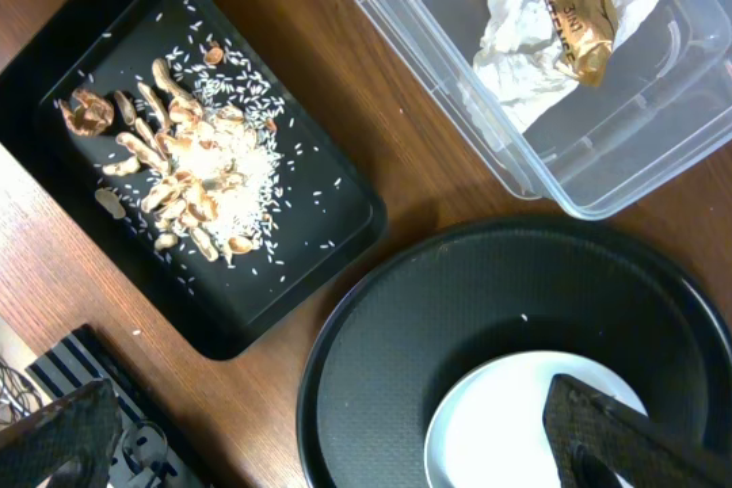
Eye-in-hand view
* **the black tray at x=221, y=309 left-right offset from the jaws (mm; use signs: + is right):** -98
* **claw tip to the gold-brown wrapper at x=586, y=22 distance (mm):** 306
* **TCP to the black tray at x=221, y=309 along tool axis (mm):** 246
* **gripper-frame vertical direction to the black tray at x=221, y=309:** down
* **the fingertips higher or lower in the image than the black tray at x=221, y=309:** lower
